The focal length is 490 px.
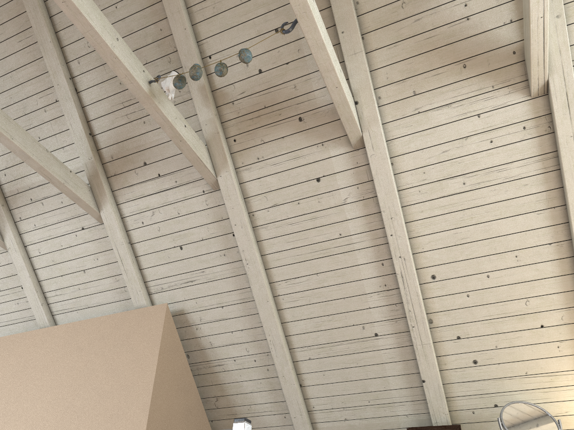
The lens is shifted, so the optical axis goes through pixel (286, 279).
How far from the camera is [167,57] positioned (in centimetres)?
193

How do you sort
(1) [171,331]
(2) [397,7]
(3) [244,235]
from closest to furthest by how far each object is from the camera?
(2) [397,7] < (3) [244,235] < (1) [171,331]

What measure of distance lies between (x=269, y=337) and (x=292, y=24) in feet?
3.95

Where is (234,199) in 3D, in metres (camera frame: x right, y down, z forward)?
(-0.21, -0.32, 1.98)

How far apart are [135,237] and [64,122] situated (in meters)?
0.58

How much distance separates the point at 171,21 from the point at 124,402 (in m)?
1.50

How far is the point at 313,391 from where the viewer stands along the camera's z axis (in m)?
2.17

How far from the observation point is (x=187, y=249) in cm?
216

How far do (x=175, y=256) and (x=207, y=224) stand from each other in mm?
224

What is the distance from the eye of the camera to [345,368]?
82.5 inches

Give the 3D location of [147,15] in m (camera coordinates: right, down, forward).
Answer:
(-0.54, -1.02, 1.91)

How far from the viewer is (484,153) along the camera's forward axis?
5.57 feet

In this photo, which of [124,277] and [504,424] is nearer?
[504,424]

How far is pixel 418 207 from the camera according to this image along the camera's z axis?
181 centimetres

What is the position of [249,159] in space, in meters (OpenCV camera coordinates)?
(-0.15, -0.47, 1.95)

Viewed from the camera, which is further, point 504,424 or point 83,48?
point 83,48

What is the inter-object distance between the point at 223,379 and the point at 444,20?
5.56 feet

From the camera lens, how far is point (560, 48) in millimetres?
1512

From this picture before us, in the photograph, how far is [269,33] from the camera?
179 cm

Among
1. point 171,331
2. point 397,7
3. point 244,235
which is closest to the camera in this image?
point 397,7

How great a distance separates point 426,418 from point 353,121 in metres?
1.23

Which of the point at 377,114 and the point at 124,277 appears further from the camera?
the point at 124,277

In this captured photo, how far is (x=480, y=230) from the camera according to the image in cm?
177
